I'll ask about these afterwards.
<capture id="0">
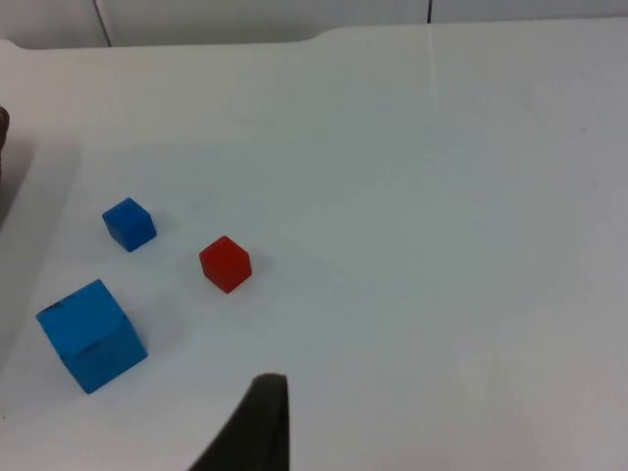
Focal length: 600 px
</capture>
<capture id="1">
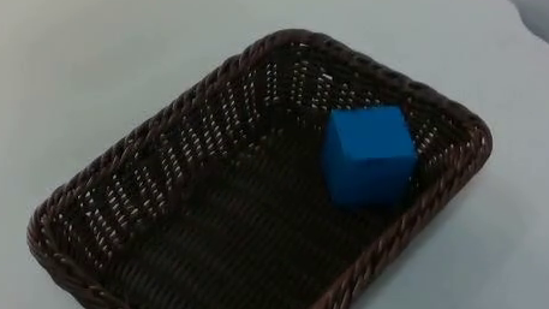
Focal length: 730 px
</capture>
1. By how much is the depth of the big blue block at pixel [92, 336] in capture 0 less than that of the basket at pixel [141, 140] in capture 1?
0.094 metres
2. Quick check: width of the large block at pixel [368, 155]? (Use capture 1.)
0.070 metres
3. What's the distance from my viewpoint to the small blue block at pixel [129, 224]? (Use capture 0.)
0.499 metres
